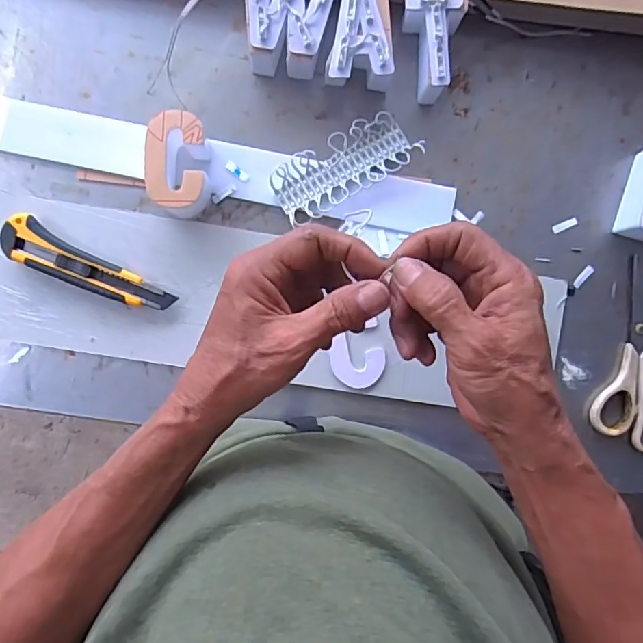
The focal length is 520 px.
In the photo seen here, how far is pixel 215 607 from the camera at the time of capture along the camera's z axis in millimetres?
256

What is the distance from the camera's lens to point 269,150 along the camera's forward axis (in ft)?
1.624

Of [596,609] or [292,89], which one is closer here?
[596,609]

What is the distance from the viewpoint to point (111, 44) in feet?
1.630

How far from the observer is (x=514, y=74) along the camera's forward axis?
1.670ft

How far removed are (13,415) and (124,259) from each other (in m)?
0.963

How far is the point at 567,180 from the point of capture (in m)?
0.511

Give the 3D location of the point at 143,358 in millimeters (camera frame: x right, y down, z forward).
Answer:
(-168, 35, 491)

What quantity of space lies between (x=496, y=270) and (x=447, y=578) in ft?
0.531

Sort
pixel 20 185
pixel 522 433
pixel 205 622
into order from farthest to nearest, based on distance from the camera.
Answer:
pixel 20 185
pixel 522 433
pixel 205 622

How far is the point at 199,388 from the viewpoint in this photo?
11.57 inches

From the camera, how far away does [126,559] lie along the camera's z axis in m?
0.308

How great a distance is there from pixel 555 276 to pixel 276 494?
0.366 metres

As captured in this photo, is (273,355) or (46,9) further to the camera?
(46,9)

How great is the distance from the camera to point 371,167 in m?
0.494

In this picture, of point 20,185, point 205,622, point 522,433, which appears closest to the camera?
point 205,622

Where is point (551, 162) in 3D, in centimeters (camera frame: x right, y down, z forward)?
(22.7, -15.7, 51.0)

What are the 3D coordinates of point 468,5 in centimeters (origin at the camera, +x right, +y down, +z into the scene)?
(13.3, -28.5, 46.7)

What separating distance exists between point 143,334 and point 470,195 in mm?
344

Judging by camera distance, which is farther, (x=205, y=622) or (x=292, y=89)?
(x=292, y=89)

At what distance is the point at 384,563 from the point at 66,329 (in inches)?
14.70

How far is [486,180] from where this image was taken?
1.665ft

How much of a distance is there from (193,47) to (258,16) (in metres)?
0.081
